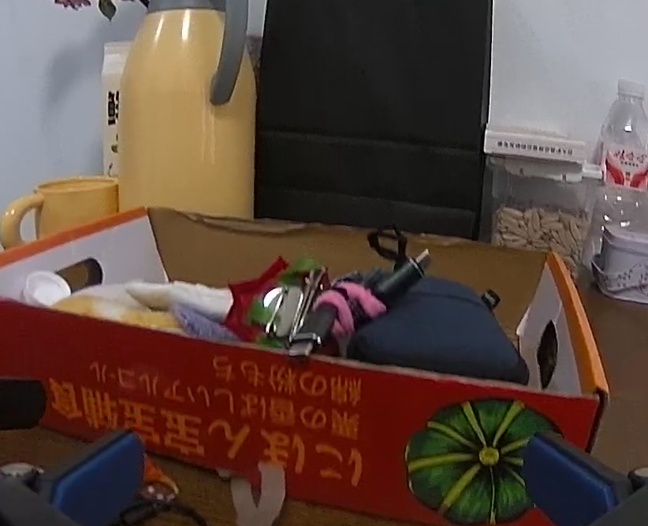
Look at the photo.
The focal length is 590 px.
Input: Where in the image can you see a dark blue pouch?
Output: column 437, row 327
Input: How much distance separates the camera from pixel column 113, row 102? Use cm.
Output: 63.0cm
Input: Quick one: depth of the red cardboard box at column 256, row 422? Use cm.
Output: 22.7cm
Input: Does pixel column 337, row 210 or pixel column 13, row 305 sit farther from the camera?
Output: pixel column 337, row 210
